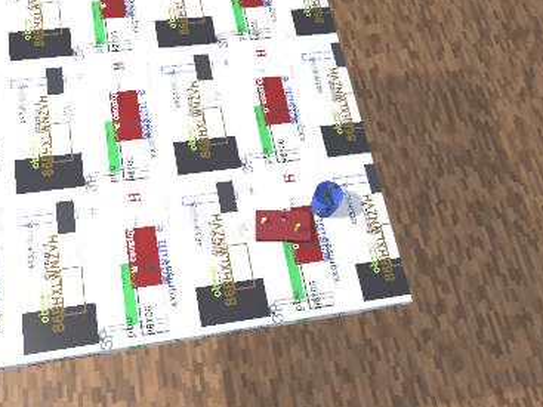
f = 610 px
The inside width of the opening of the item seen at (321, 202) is 0.045 m.
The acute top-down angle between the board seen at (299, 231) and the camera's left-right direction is 1 degree.
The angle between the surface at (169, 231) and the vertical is 90 degrees.
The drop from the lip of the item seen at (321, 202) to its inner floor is 0.043 m.
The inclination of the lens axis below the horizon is 65 degrees.
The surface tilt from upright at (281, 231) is 88 degrees.
